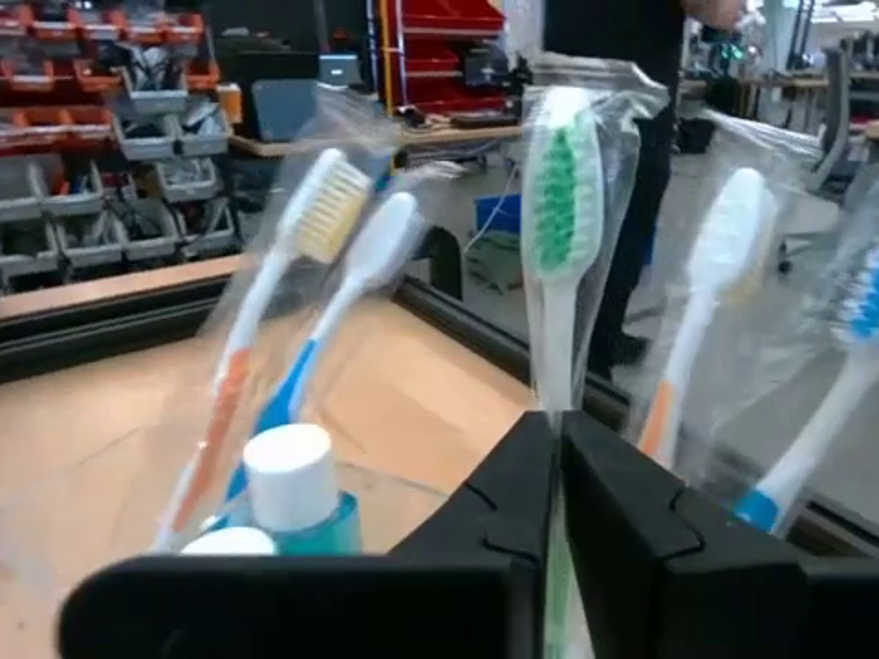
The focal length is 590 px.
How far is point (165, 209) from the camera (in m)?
1.941
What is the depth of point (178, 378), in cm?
38.9
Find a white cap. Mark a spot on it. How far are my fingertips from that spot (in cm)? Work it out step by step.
Where the fingertips would meet: at (553, 433), depth ≈ 10.9 cm
White cap: at (286, 451), depth ≈ 15.6 cm
Forward = object depth − fingertip depth = 15.6 − 10.9 = 4.7 cm
Right of the fingertips ≈ -6.6 cm
Down from the fingertips ≈ 1.3 cm
Total distance = √(forward² + right² + down²) = √(4.7² + (-6.6)² + 1.3²) = 8.2 cm
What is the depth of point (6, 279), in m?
1.669
